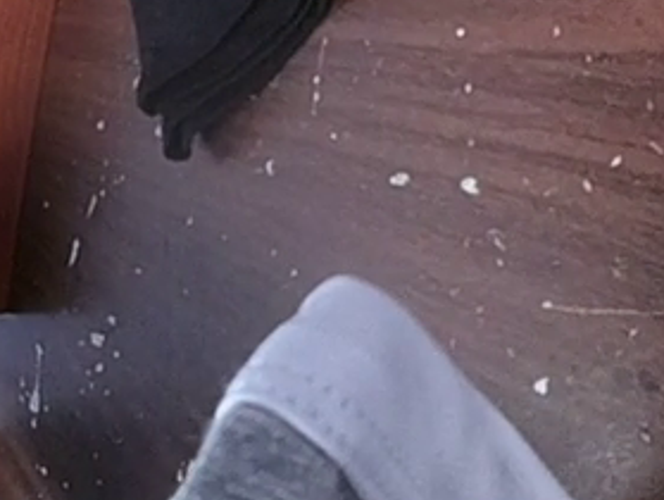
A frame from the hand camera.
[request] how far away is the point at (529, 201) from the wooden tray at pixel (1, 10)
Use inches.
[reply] about 9.9 in
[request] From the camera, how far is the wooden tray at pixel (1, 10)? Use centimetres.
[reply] about 30.3 cm
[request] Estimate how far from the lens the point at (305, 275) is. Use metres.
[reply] about 0.189 m
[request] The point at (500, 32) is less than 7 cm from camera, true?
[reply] no
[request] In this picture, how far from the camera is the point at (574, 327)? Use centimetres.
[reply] about 13.5 cm
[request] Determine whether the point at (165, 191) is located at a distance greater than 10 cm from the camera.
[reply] yes
